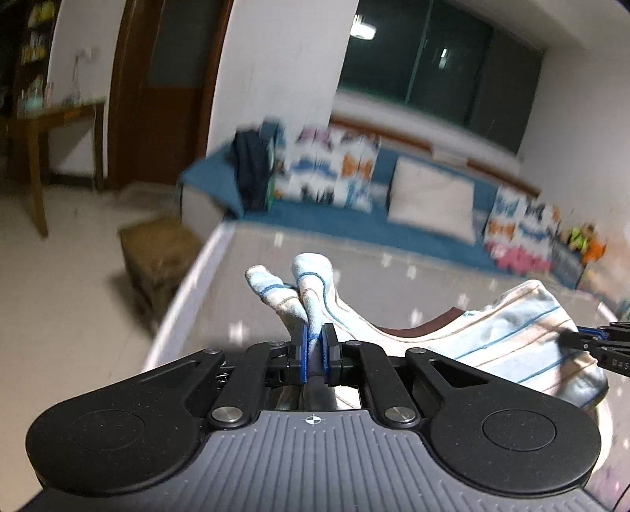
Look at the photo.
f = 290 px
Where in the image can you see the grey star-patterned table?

(354, 284)

